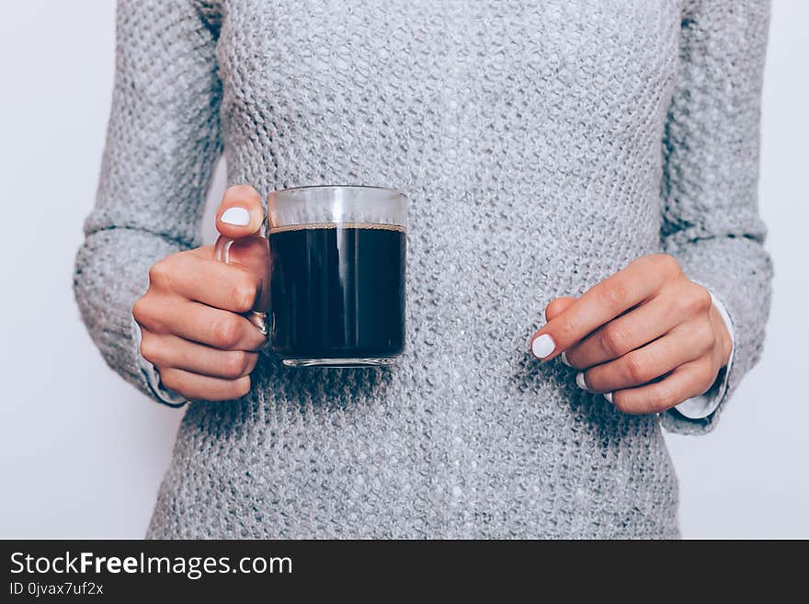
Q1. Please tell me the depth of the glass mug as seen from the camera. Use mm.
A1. 686 mm.

